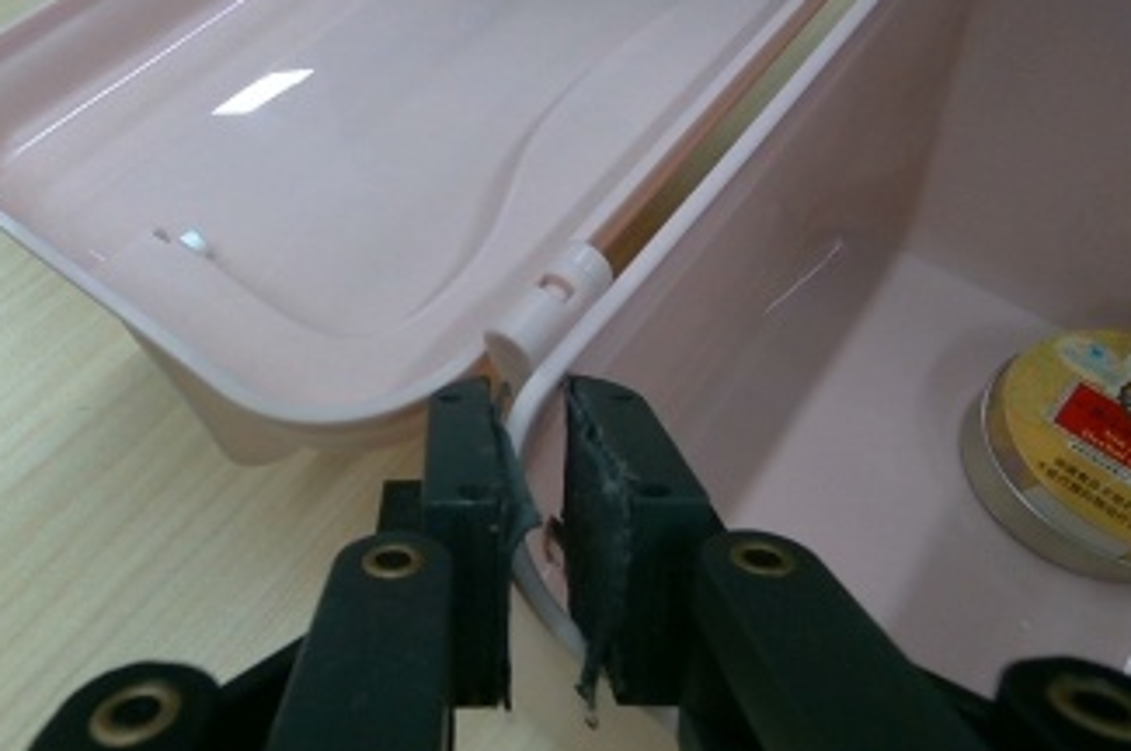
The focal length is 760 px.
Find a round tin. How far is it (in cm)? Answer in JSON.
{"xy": [1087, 422], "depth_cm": 20.8}
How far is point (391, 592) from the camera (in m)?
0.067
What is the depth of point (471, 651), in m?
0.077
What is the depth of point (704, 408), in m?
0.236
